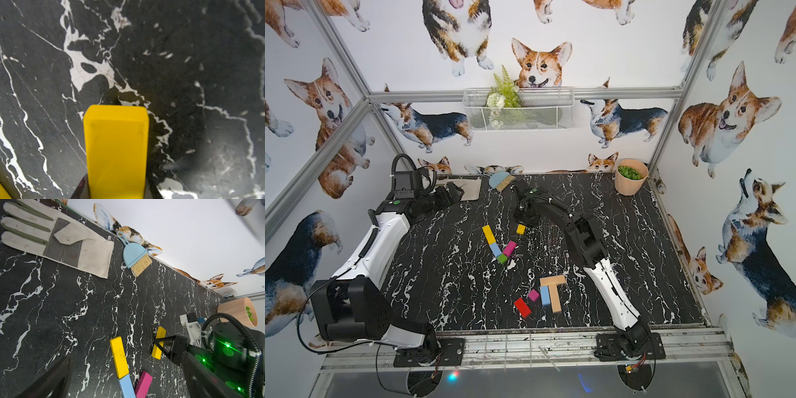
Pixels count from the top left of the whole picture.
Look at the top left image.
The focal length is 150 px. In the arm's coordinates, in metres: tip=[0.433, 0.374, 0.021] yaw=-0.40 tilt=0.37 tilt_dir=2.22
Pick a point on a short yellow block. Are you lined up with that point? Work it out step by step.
Short yellow block: at (115, 146)
Where the gripper would land: (118, 183)
Error right in the picture ≈ 0.004 m
Error up in the picture ≈ 0.036 m
Picture right, in the arm's axes = (cos(yaw), sin(yaw)) = (cos(-0.40), sin(-0.40)) = (0.921, -0.389)
Picture up, in the arm's axes = (-sin(yaw), cos(yaw)) = (0.389, 0.921)
Move = error right × picture right + error up × picture up = 0.004 × (0.921, -0.389) + 0.036 × (0.389, 0.921) = (0.018, 0.032) m
Goal = tip + move = (0.433, 0.374) + (0.018, 0.032) = (0.451, 0.406) m
Distance to move = √(0.018² + 0.032²) = 0.037 m
Lined up (within 0.02 m)? 0.037 ≥ 0.02, so no
